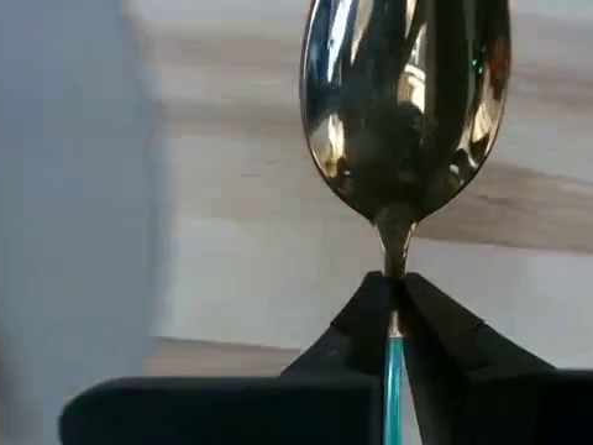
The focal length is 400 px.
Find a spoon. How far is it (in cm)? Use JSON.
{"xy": [407, 57], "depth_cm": 8.9}
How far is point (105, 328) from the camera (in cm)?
14.6
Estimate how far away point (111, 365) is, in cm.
15.0
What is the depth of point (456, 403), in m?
0.061
